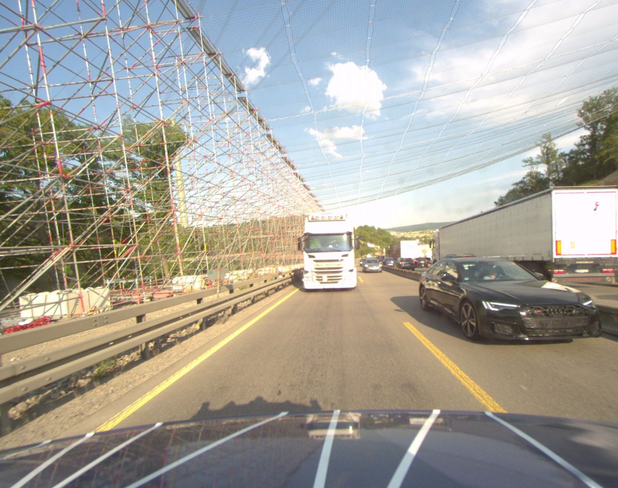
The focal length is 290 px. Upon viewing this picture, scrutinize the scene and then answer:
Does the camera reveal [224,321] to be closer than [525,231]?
Yes

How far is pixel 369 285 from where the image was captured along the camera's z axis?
1654cm

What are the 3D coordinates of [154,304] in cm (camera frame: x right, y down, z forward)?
(-688, 275, 1396)

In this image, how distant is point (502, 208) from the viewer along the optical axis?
48.0 ft

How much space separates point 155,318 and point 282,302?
21.6 ft

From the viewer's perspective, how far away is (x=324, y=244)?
15.3 m

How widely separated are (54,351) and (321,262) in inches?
402

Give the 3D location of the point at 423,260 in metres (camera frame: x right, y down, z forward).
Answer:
(15.05, 2.21, 36.92)

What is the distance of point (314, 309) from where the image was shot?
32.0 ft

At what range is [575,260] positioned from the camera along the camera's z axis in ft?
34.7

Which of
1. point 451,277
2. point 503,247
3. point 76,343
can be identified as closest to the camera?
point 76,343

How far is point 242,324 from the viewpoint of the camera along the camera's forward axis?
7882 mm

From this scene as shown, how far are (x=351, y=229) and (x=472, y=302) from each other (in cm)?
1125

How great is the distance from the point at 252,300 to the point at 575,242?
41.7ft

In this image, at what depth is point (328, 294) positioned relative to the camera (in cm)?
1311

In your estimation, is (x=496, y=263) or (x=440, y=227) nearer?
(x=496, y=263)

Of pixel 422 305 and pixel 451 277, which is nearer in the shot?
pixel 422 305

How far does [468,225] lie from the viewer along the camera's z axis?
18.6 m

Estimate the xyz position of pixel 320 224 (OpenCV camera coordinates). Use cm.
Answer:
(60, -87, 1340)

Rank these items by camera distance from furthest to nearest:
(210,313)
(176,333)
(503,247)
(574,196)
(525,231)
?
(503,247)
(525,231)
(574,196)
(210,313)
(176,333)

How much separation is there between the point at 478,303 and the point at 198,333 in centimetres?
601

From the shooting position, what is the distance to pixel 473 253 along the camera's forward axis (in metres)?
17.8

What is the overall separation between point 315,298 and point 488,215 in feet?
36.8
